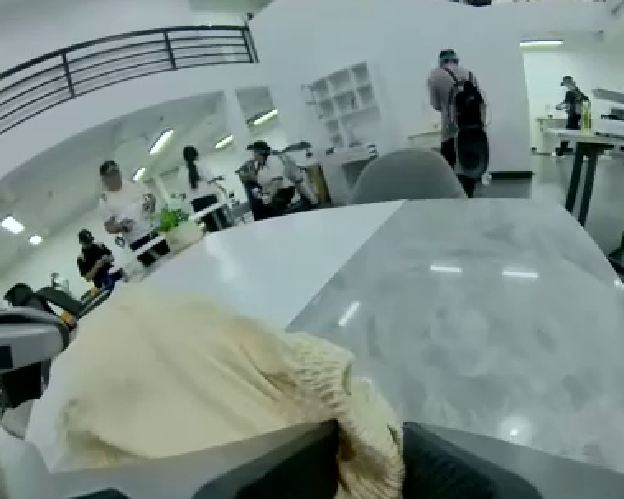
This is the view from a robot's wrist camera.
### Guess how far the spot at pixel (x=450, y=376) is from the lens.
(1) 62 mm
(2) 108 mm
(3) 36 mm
(2) 108 mm

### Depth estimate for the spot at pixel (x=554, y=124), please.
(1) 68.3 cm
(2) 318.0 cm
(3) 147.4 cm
(2) 318.0 cm

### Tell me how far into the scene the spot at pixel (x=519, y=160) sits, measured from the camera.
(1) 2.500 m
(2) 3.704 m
(1) 2.500 m

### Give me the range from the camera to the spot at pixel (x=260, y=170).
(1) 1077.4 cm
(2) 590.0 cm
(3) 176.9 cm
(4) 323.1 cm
(4) 323.1 cm

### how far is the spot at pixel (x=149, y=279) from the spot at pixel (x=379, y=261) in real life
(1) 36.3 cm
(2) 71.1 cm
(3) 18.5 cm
(2) 71.1 cm

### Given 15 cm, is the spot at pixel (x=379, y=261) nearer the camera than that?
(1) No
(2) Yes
(1) No

